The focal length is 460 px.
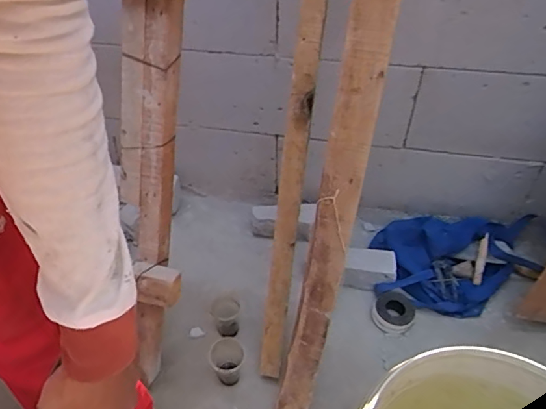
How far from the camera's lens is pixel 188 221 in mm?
1231

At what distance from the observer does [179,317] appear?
3.297 feet

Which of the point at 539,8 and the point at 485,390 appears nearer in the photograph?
the point at 485,390

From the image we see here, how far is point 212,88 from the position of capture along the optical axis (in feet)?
3.499

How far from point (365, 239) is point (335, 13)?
0.565 meters

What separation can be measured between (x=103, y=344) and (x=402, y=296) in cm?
82.7

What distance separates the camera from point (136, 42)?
2.204 feet

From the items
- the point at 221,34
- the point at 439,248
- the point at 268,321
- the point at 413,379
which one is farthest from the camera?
the point at 439,248

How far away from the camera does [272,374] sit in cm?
90.5

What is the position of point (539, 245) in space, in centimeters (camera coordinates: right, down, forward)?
(60.2, 9.2, 108.6)

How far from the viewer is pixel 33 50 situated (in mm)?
262

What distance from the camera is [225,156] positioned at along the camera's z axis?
1.166 meters

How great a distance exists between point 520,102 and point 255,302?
0.693 meters

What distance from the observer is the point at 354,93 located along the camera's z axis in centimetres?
61.5

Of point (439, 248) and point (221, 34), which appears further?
point (439, 248)

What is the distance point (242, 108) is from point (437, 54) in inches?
16.83

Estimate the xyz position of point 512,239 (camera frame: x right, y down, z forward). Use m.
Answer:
(0.549, 0.081, 1.099)

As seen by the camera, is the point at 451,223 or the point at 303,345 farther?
the point at 451,223

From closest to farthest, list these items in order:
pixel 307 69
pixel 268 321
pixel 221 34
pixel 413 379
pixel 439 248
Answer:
pixel 413 379
pixel 307 69
pixel 268 321
pixel 221 34
pixel 439 248

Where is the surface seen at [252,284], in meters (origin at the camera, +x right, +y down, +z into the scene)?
(-0.050, 0.191, 1.106)

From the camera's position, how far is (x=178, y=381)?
0.917 metres

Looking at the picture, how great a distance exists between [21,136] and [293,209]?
0.572m
